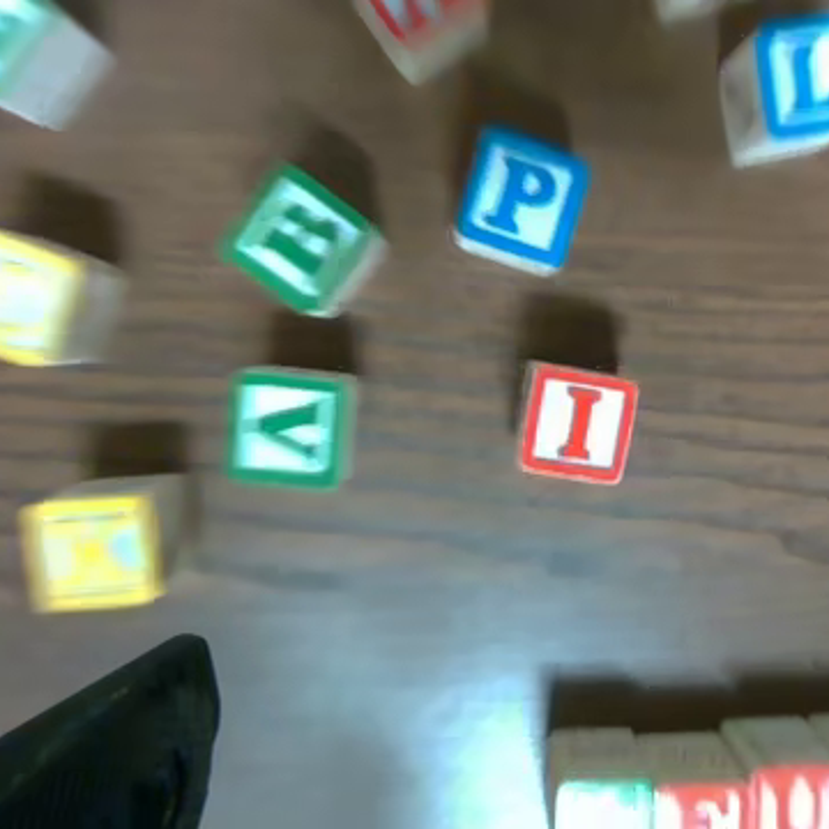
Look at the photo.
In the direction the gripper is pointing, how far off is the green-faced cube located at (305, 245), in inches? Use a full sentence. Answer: In the pointing direction, the distance still to close between the jaws and the green-faced cube located at (305, 245) is 5.0 inches.
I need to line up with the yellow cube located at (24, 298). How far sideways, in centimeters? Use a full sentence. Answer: The off-center distance of the yellow cube located at (24, 298) from the gripper centerline is 13.1 centimeters left.
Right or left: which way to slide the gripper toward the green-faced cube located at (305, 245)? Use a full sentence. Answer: Horizontally, the green-faced cube located at (305, 245) is offset from the gripper to the left.
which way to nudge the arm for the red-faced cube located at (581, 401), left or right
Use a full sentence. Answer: To grasp the red-faced cube located at (581, 401), the jaws have to slide right.
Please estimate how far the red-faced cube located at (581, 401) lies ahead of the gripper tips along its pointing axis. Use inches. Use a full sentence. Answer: The gripper's remaining advance to be level with the red-faced cube located at (581, 401) is 4.7 inches.
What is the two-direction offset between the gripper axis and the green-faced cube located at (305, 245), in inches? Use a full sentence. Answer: The sideways and vertical offset from the gripper's axis to the green-faced cube located at (305, 245) is 2.3 inches left and 1.0 inches up.
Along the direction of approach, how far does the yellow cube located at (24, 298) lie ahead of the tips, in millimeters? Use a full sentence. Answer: The fingertips would draw even with the yellow cube located at (24, 298) after a forward move of 115 millimeters.
